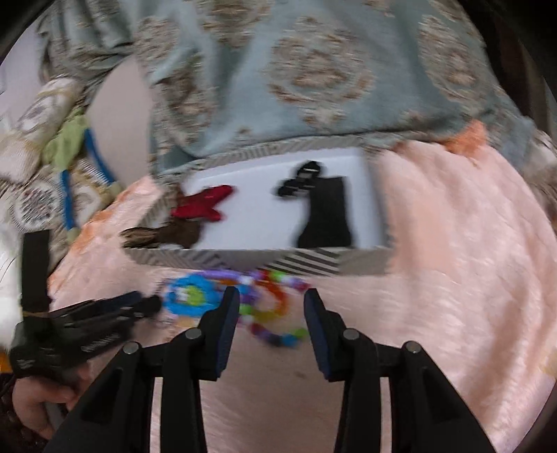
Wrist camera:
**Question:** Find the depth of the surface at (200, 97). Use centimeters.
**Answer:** 41.5

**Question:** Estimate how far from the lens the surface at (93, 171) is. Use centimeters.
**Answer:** 64.6

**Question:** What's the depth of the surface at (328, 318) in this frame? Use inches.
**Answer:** 3.5

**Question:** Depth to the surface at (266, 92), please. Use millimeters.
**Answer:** 348

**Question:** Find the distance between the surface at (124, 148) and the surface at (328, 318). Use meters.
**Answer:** 0.844

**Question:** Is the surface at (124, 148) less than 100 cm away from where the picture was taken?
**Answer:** yes

